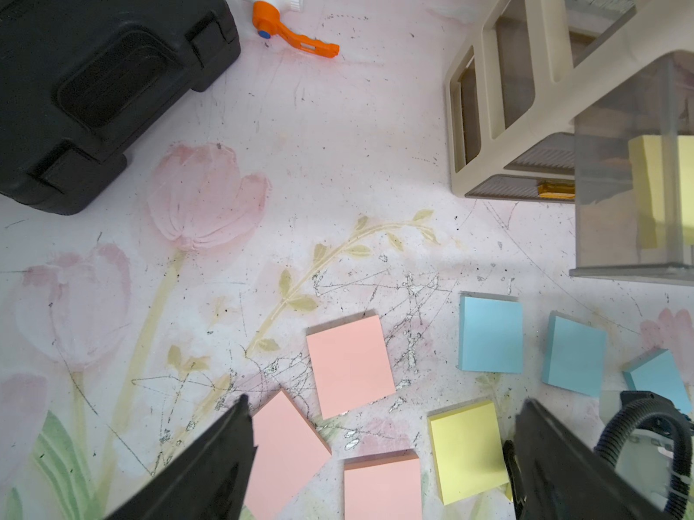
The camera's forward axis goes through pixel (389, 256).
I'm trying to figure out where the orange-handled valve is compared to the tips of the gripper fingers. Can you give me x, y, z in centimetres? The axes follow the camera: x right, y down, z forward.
(-12.7, -28.3, 22.1)

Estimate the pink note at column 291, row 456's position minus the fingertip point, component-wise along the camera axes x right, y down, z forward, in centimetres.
(-8.7, 12.6, 17.4)

